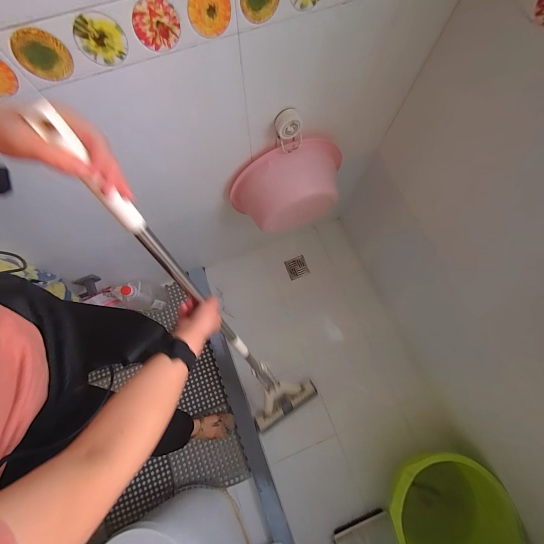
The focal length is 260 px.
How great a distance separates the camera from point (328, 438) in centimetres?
111.7

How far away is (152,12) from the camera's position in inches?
13.33

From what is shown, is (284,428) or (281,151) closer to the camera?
(281,151)

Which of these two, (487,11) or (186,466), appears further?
(186,466)

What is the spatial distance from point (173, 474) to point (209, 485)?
0.161 m

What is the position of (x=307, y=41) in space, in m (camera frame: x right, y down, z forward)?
(0.060, -0.395, 0.445)

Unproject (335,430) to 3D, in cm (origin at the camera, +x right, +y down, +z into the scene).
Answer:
(27.6, 68.9, 113.1)

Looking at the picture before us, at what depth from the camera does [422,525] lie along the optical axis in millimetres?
1013

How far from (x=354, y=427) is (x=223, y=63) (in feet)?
4.353

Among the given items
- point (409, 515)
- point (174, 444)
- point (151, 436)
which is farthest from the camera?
point (409, 515)

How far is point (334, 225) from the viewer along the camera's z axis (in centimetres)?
132.0

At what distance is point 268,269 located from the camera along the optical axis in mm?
1347

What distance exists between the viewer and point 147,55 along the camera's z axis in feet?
1.244

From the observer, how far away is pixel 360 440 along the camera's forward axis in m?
1.104

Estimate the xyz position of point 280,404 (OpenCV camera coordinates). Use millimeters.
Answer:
(34, 548, 1074)

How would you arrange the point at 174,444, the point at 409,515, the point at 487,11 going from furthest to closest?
the point at 409,515
the point at 174,444
the point at 487,11

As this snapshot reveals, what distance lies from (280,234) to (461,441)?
1.167m

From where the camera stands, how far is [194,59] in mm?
481

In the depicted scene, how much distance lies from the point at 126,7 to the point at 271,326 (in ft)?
3.819

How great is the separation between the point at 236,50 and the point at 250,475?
1372 mm

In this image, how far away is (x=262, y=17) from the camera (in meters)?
0.394

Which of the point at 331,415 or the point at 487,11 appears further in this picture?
the point at 331,415

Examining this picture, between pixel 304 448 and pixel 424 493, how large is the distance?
1.677 ft
